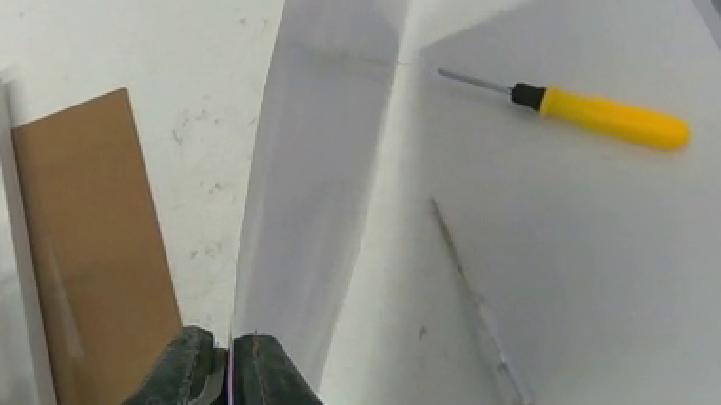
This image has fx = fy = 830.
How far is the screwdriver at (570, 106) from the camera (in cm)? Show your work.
Actual span ≈ 15.0 cm
Edges: (438, 70), (687, 138)
Apparent span = √((687 − 438)² + (138 − 70)²) = 258 px
Distance from the camera = focal length × actual span / apparent span = 830 × 15.0 / 258 = 48.3 cm
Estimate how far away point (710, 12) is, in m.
0.50
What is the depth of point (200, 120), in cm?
56.1
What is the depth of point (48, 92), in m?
0.60
